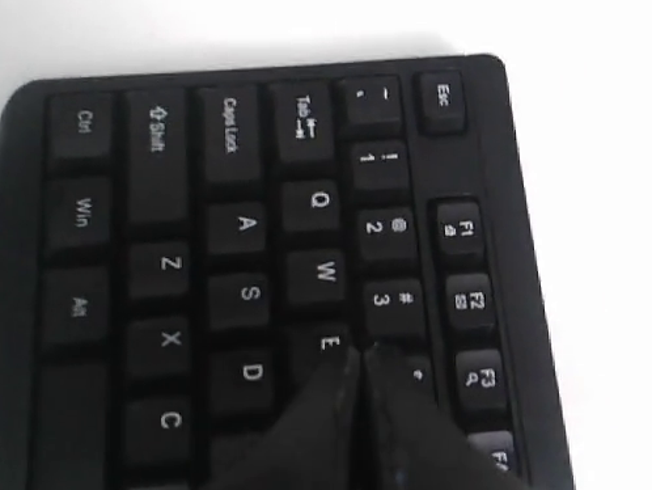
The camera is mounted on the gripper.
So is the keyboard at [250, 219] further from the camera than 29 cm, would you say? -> nope
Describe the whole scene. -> A black computer keyboard with white lettering lies on a plain white surface, turned so its letters read sideways. Only part of it is in view, including the Esc, Tab, Caps Lock, Shift and Ctrl keys. Dark gripper fingers reach in from the bottom edge and cover some of the keys.
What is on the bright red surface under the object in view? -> The surface is white, not red.
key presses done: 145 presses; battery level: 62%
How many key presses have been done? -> 145 presses
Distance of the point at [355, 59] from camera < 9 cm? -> nope
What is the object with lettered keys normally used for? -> Typing on a computer.
